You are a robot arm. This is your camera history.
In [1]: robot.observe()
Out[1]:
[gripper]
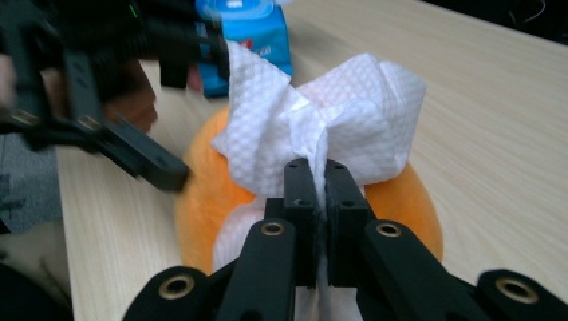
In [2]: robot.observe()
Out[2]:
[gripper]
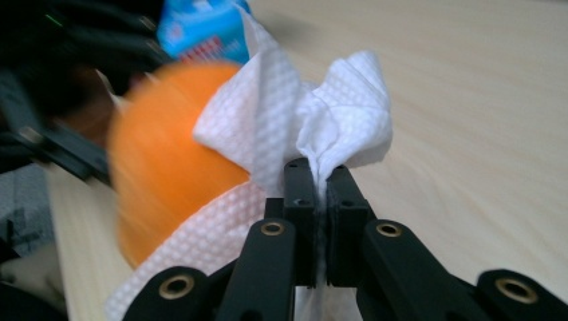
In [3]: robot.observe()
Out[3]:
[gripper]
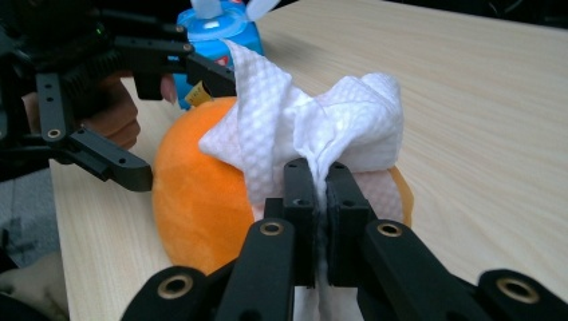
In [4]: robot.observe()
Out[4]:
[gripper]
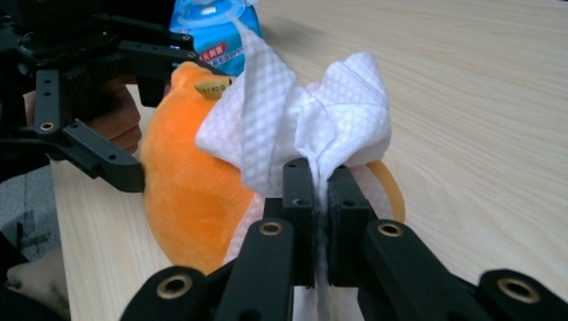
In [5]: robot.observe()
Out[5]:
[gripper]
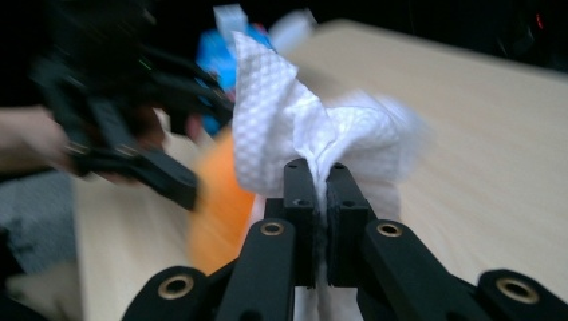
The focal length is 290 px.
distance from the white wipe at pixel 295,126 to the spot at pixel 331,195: 30 mm
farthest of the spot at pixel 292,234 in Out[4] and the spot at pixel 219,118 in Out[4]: the spot at pixel 219,118 in Out[4]
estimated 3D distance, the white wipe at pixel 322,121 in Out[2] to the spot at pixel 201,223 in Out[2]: 56 mm
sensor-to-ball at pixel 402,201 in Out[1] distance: 125 mm
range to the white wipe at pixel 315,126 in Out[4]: 101 mm
